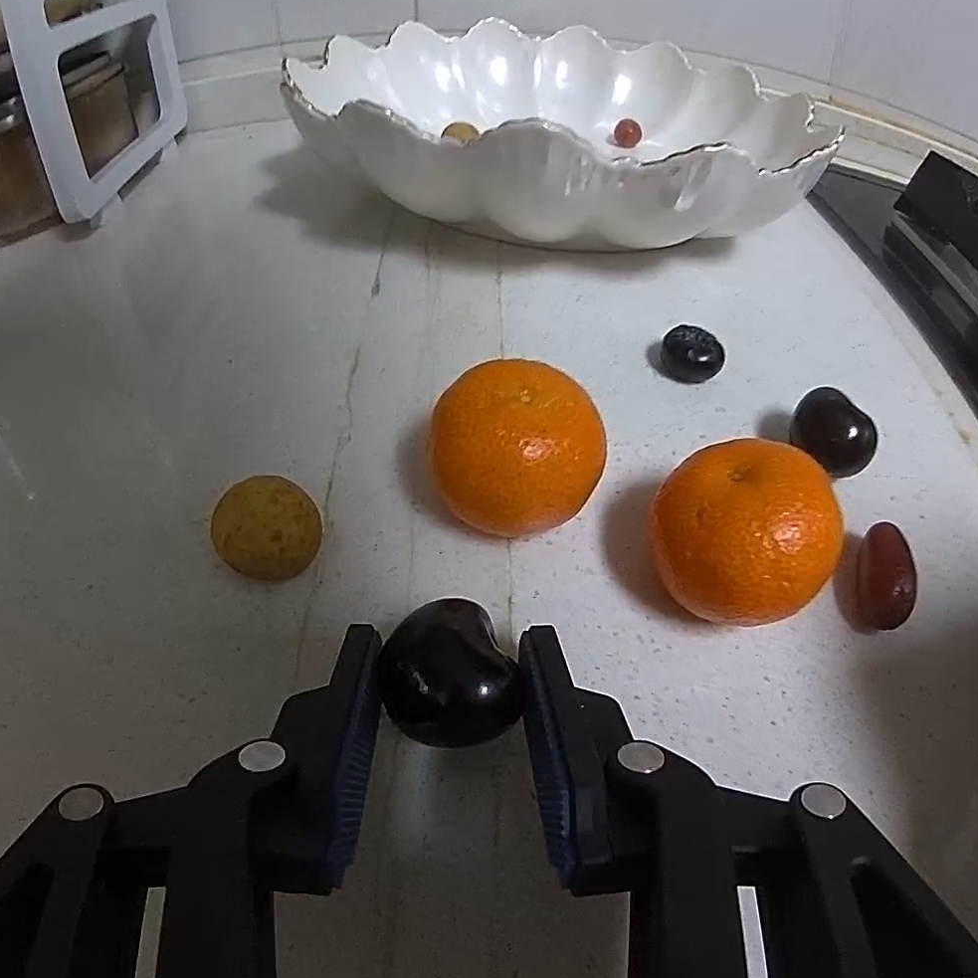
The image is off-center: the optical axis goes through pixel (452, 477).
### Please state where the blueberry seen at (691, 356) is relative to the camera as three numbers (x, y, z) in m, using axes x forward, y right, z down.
(0.189, 0.081, -0.043)

